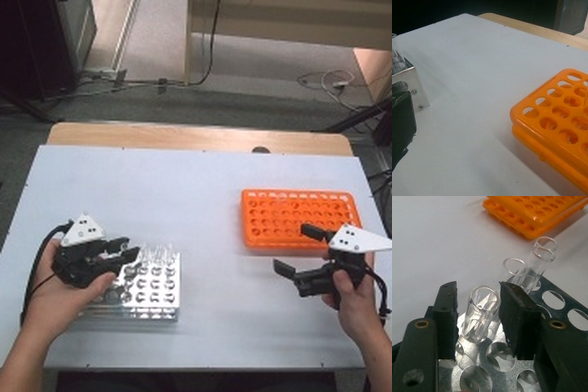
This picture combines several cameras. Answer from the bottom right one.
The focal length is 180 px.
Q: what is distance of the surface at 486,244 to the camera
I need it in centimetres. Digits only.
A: 29.5
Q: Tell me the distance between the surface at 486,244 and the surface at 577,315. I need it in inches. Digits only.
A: 7.4
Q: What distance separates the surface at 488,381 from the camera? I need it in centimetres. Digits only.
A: 8.6
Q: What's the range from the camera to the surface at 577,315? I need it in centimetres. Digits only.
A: 15.3
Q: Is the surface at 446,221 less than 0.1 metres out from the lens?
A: nope
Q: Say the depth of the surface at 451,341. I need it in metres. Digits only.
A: 0.078
